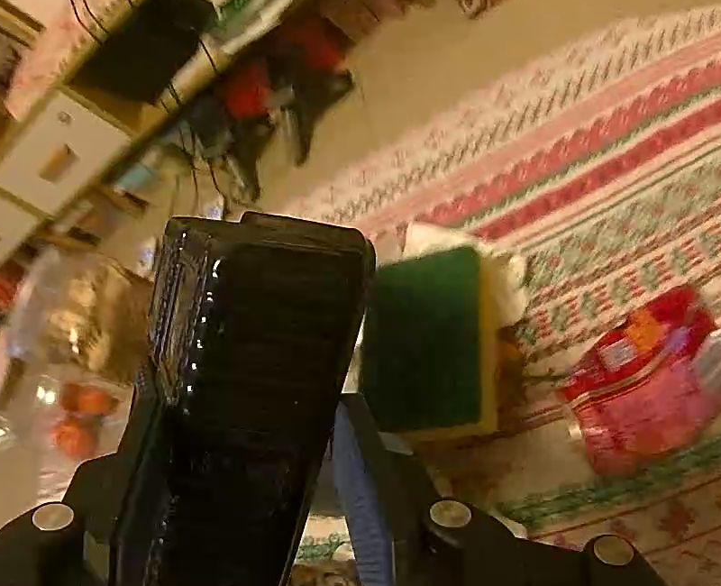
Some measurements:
Q: is the spot at pixel (407, 534) nearer to camera compared to the spot at pixel (683, 478)
A: No B: Yes
A: B
Q: is the spot at pixel (164, 196) nearer to camera compared to the spot at pixel (694, 19)
A: Yes B: No
A: B
Q: is the spot at pixel (62, 361) nearer to camera compared to the spot at pixel (466, 291)
A: Yes B: No
A: B
